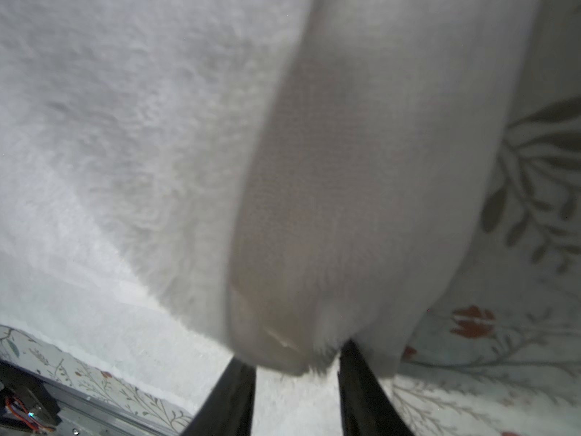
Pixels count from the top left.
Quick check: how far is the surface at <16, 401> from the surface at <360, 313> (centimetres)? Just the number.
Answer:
44.4
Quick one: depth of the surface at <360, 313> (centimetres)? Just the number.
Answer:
8.0
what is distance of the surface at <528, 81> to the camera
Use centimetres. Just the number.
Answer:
4.7
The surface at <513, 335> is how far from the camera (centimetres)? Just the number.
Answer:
6.9
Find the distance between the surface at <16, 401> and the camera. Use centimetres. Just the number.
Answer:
30.1
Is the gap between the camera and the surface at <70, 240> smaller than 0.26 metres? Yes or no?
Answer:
yes
